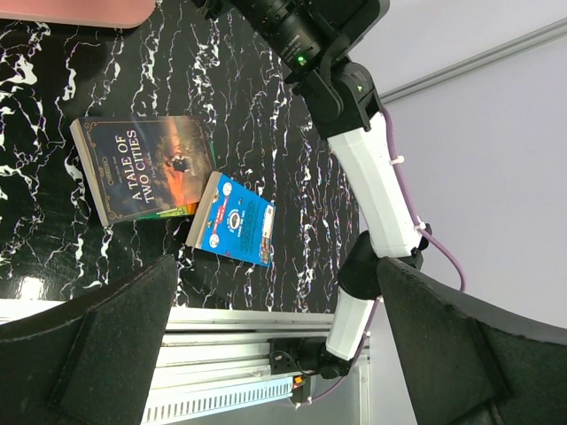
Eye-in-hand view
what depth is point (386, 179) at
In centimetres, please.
40.6 cm
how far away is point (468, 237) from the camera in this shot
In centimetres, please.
88.4 cm
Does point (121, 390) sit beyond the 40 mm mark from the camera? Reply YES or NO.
YES
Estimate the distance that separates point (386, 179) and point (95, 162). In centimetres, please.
37.7 cm
